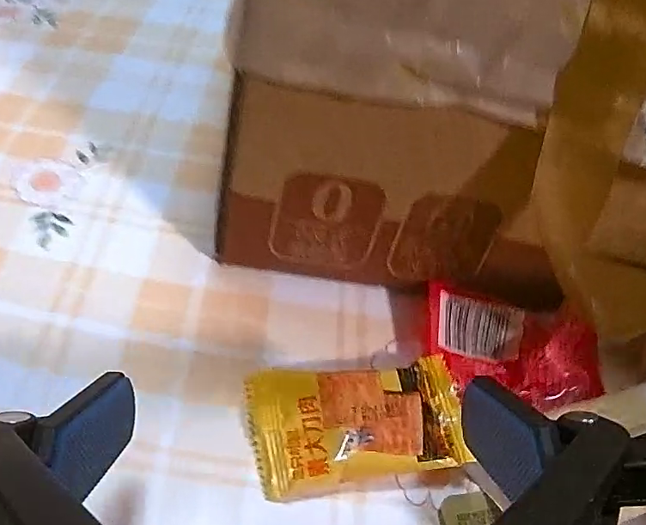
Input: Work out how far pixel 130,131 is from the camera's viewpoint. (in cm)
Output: 29 centimeters
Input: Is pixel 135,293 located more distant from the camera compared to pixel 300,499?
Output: yes
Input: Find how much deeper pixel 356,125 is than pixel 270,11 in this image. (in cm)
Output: 3 centimeters
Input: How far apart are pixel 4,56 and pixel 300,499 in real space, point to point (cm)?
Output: 29 centimeters
